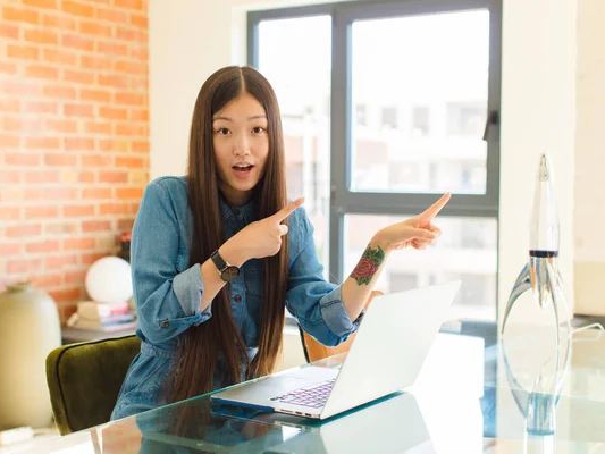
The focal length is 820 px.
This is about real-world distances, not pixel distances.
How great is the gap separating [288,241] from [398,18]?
2.37 m

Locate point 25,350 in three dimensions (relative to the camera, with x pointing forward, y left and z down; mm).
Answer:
(3609, 1225, 545)

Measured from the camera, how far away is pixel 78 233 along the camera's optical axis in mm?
4160

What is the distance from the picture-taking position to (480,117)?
3.76 meters

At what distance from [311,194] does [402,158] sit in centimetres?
53

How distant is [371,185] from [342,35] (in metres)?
0.76

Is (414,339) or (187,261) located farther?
(187,261)

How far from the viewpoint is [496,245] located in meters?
3.68

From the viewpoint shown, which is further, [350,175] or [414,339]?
[350,175]

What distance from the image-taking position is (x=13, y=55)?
383cm

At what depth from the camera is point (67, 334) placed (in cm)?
392

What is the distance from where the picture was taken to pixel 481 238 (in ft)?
12.4

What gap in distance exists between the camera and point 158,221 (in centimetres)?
175

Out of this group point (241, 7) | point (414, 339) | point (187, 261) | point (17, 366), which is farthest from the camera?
point (241, 7)

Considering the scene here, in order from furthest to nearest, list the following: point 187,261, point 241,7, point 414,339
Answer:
1. point 241,7
2. point 187,261
3. point 414,339

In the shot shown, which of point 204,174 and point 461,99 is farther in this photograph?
point 461,99

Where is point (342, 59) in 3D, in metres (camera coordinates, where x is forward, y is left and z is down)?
(4.06, -0.20, -0.83)

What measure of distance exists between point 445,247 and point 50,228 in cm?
193

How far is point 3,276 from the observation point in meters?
3.83

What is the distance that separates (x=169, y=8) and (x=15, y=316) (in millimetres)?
1857

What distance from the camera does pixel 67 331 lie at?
396 centimetres

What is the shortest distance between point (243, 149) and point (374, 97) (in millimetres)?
2377

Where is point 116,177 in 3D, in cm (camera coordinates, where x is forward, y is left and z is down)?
(434, 99, -26)
